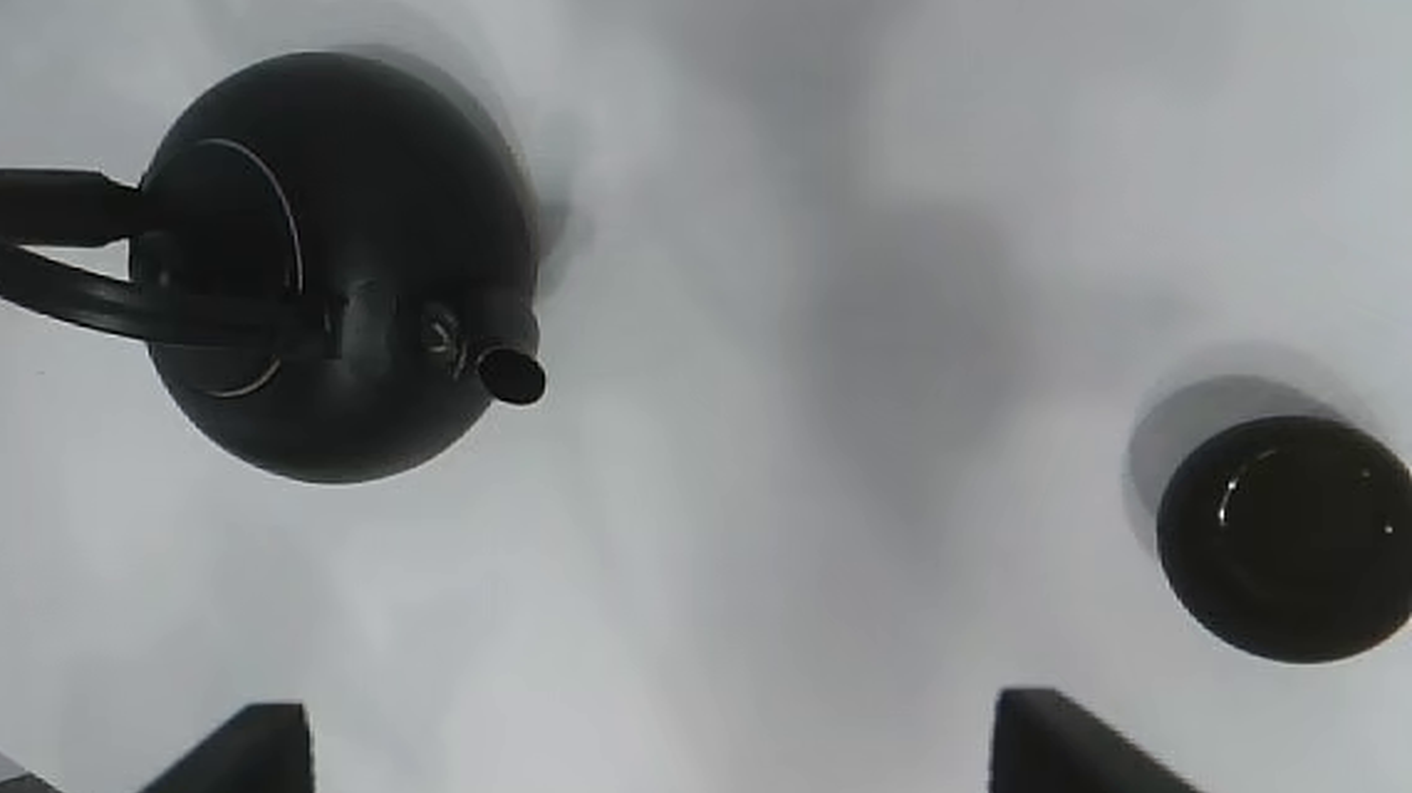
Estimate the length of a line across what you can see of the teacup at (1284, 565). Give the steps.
Actual size ≈ 5.4 cm
Edge pixels: (1284, 417), (1284, 662)
Size in pixels = 662 - 417 = 245 px
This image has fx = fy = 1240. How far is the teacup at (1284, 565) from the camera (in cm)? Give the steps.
Depth = focal length * actual size / size in pixels = 1240 * 5.4 / 245 = 27.3 cm
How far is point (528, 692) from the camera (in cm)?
40.8
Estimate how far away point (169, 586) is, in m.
0.495
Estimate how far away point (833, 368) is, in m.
0.349
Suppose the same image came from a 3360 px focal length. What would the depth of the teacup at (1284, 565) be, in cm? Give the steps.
Depth = focal length * actual size / size in pixels = 3360 * 5.4 / 245 = 74.1 cm
